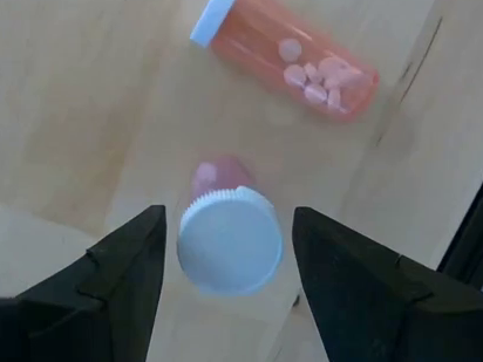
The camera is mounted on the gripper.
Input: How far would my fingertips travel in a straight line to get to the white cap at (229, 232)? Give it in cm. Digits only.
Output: 1.5
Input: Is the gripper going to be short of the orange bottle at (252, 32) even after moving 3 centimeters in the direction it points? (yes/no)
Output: Yes
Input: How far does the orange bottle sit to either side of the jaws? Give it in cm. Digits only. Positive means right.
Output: 0.9
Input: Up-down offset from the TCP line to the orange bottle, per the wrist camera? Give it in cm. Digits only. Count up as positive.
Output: 5.1
